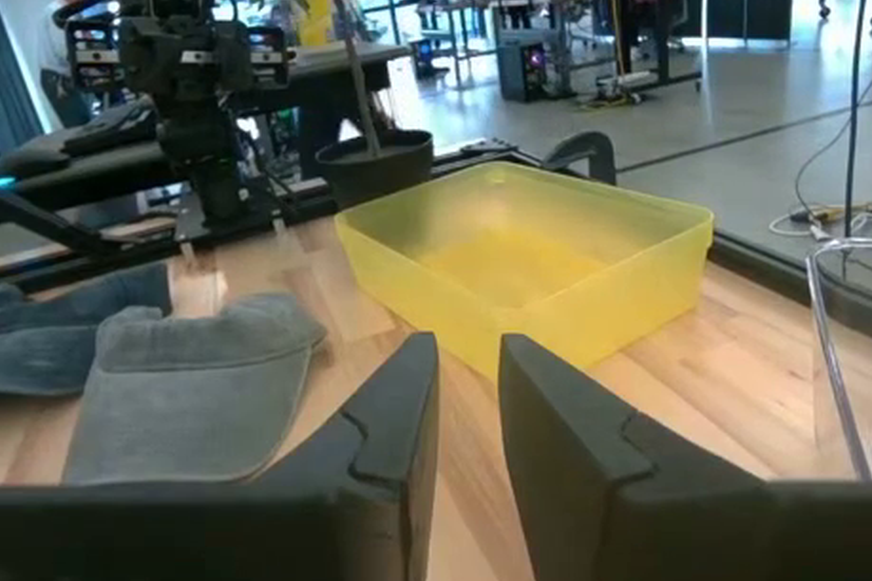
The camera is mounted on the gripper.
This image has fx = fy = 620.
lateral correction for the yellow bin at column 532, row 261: Right
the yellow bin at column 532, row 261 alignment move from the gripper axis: 9.5 cm to the right and 14.0 cm down
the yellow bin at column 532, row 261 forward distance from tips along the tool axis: 41.2 cm
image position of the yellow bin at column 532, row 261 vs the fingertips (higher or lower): Higher
